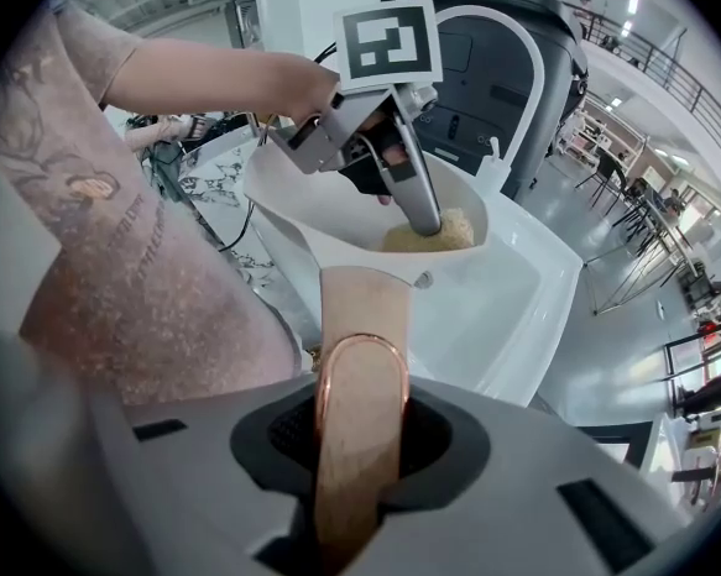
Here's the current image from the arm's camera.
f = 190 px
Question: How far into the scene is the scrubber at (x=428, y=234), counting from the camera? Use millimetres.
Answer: 163 millimetres

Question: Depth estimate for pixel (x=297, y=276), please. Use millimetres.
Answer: 263 millimetres

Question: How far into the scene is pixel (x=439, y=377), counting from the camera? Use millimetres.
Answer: 217 millimetres

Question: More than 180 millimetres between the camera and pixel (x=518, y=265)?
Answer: yep

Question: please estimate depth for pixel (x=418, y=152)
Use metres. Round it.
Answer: 0.11 metres

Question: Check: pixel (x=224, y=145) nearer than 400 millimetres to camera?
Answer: nope

